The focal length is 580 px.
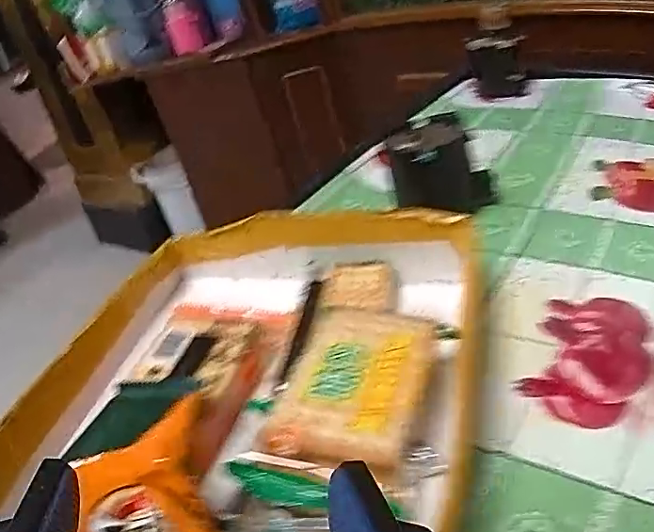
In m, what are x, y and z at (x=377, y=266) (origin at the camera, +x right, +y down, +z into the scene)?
(0.027, 0.000, 0.309)

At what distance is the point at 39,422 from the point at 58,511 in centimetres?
18.0

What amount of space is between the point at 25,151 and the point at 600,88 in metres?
4.01

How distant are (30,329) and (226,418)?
205.5cm

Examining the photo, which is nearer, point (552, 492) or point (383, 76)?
point (552, 492)

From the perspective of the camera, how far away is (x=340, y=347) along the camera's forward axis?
0.730 ft

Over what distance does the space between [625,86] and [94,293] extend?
6.551 feet

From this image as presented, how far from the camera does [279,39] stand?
1.44 metres

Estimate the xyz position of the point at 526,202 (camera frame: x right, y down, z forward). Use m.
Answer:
(0.139, -0.045, 0.382)

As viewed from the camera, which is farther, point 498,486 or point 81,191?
point 81,191

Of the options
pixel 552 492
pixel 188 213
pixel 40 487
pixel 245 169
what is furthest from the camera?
pixel 188 213

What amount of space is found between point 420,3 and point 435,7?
5.3 cm

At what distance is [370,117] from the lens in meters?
1.54

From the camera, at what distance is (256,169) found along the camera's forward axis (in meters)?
1.64

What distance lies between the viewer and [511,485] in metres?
0.20

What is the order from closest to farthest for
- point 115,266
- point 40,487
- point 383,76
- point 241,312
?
point 40,487, point 241,312, point 383,76, point 115,266

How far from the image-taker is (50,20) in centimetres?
180.9

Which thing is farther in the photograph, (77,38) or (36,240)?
(36,240)

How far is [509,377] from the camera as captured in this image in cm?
25.3

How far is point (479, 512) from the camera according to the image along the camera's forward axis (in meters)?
0.20

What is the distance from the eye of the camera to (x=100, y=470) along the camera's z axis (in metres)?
0.17

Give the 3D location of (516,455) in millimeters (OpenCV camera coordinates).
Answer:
(79, 73, 216)

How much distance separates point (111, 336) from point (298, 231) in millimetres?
119
